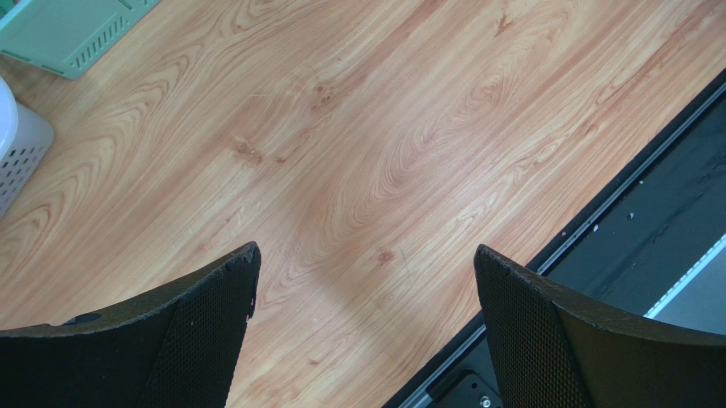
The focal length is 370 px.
Question: How far is the white basket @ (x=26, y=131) displaced sideways from the gripper fingers? (Unit: centimeters) Format: JSON Use signs: + is right.
Answer: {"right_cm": -25.8}

Question: What distance is the white basket from the camera at? (Unit: centimeters) Format: JSON
Answer: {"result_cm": 27.5}

